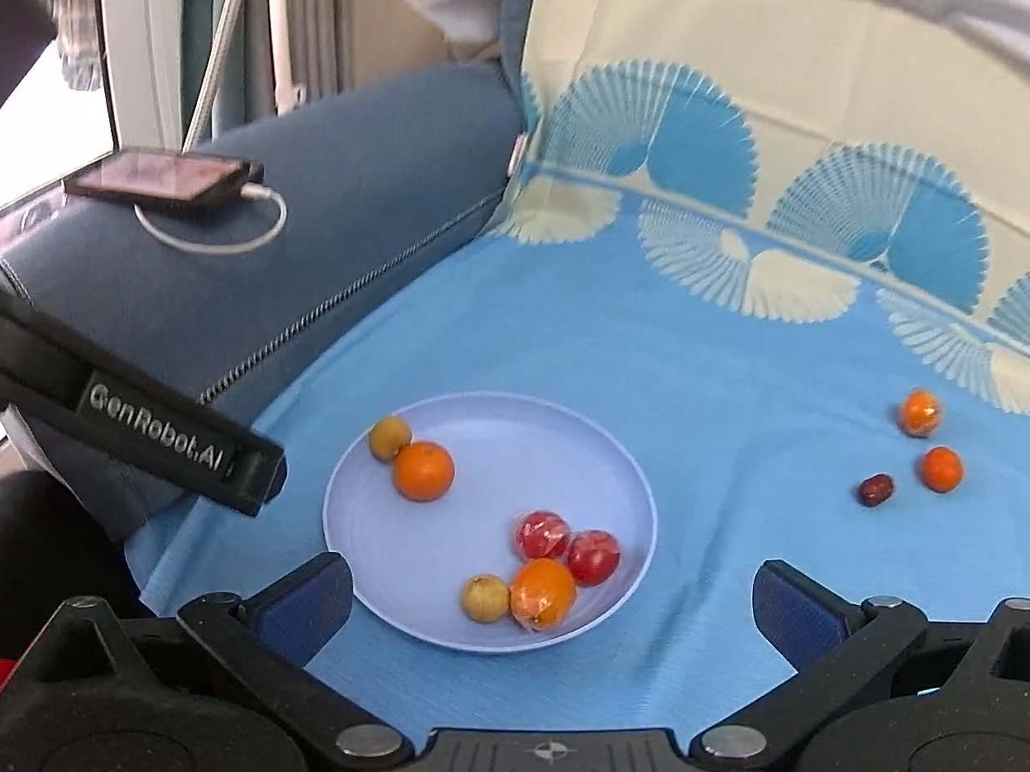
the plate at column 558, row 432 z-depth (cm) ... 42.4
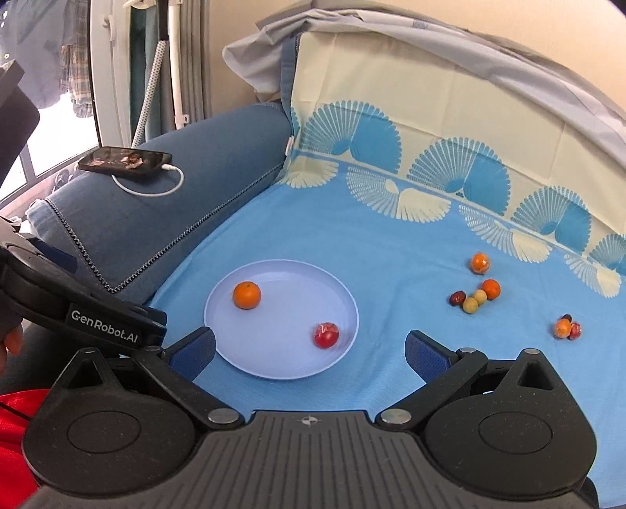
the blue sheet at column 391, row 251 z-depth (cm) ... 52.3
